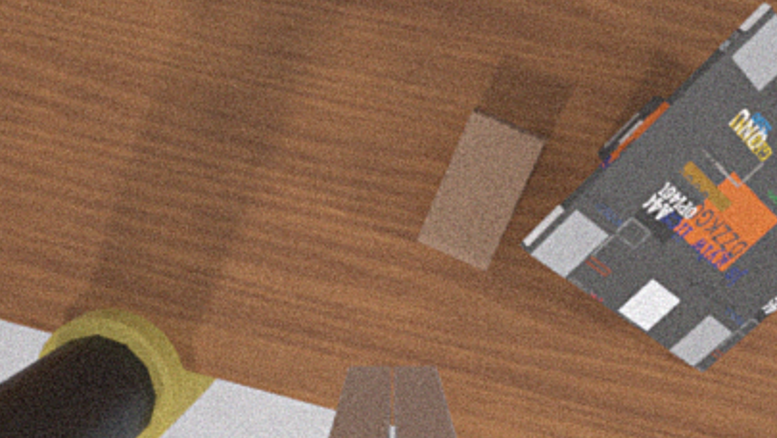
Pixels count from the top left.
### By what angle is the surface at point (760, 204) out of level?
36 degrees.

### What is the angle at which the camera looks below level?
74 degrees.

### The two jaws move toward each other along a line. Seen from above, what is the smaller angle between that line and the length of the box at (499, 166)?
68 degrees.

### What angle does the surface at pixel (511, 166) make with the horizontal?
0 degrees.

